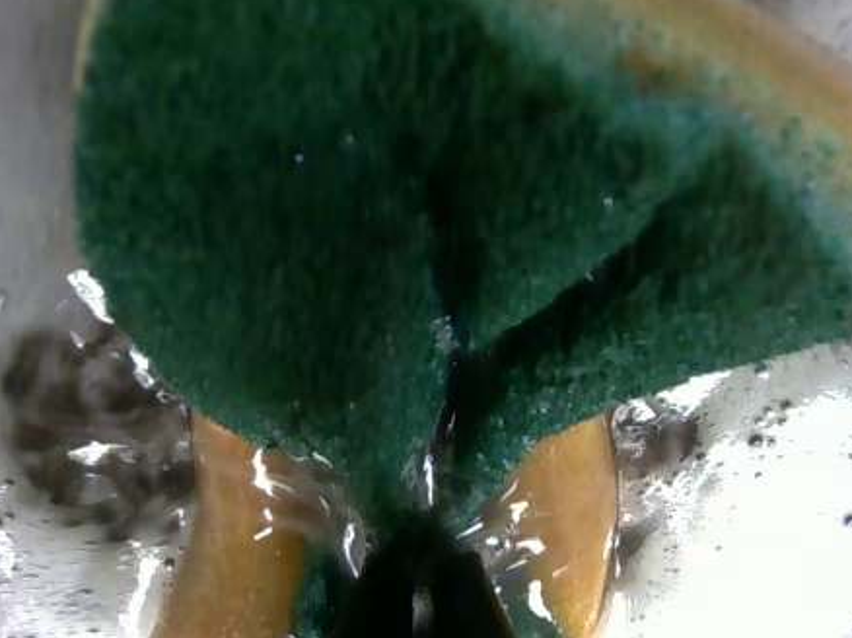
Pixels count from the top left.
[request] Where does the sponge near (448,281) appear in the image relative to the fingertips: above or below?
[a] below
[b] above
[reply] [b] above
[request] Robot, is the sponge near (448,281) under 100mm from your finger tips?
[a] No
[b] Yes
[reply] [b] Yes
